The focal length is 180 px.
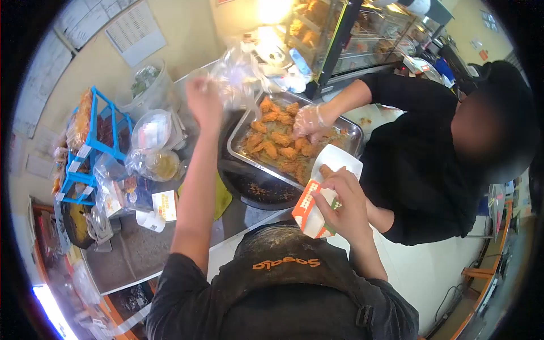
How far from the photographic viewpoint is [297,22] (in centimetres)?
53.7

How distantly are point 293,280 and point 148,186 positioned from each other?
63.2 centimetres

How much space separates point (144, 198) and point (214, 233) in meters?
0.306

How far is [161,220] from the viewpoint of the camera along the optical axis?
510mm

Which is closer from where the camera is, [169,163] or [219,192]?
[169,163]

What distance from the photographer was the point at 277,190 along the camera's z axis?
567mm

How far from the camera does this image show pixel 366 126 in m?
0.697

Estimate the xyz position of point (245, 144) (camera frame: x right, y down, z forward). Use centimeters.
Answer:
(-10.4, -9.2, 57.0)

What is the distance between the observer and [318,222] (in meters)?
0.349

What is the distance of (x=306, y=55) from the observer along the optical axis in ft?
1.927

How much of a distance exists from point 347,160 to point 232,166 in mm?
338

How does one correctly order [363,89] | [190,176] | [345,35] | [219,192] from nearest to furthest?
[190,176]
[345,35]
[363,89]
[219,192]

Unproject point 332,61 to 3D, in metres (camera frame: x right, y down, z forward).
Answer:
(0.183, -0.365, 0.470)

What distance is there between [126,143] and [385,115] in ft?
4.141

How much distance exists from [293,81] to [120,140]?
2.849 feet

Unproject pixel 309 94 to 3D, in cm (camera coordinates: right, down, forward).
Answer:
(13.6, -32.3, 66.2)

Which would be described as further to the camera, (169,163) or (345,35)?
(169,163)

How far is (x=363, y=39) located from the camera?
545 millimetres

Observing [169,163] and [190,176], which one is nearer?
[190,176]

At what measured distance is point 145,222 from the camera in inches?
17.92

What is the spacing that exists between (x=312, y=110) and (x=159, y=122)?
0.534 metres

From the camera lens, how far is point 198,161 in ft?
1.065

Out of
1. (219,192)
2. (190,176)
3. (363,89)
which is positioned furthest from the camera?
(219,192)
